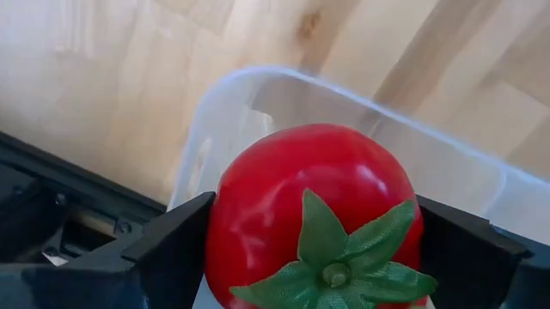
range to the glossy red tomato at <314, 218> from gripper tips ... 4.3 cm.
